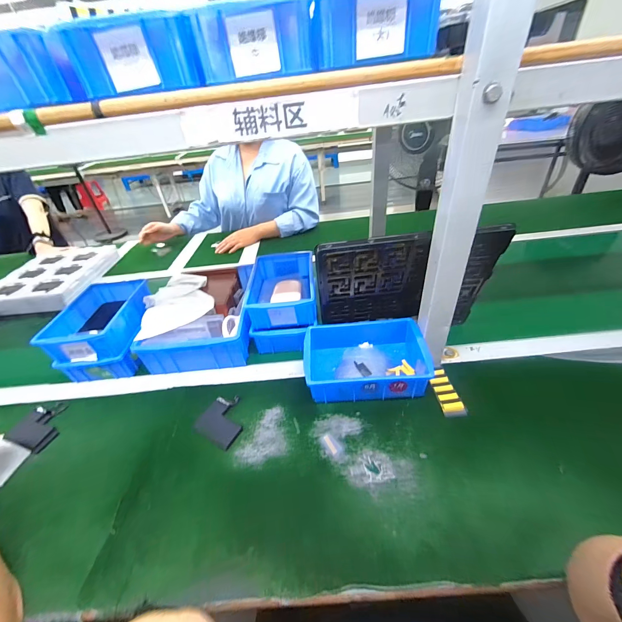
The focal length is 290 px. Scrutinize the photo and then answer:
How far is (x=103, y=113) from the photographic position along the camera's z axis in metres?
0.322

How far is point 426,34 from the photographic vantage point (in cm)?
29.9

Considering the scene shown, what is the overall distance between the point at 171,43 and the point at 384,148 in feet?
1.733

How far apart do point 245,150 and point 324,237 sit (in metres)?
0.436

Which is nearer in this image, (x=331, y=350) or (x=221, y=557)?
(x=221, y=557)

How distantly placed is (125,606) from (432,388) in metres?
0.476

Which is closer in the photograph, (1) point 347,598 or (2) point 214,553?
(1) point 347,598

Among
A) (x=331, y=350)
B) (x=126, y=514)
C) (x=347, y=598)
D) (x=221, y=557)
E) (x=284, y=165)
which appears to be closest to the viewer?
(x=347, y=598)

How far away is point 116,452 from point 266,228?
2.646 feet

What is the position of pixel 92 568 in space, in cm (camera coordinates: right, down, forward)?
(-25.6, 30.2, 33.9)

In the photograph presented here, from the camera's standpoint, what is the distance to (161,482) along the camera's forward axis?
16.15 inches

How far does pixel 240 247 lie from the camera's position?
102.1 cm

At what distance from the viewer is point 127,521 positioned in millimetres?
375

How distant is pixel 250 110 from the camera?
0.323m

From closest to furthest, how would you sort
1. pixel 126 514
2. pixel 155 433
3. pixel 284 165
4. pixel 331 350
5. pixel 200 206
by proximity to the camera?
pixel 126 514
pixel 155 433
pixel 331 350
pixel 284 165
pixel 200 206

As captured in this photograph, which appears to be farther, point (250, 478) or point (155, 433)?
point (155, 433)

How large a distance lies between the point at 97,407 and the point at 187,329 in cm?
20.6

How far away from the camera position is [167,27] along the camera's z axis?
0.291 m

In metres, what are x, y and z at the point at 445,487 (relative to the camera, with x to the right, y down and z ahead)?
(0.172, 0.225, 0.370)

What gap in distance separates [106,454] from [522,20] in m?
0.720

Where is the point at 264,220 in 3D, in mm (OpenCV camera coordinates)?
(-172, -335, 1076)

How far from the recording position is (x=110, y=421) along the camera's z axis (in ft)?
1.628

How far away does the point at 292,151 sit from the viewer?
1027mm
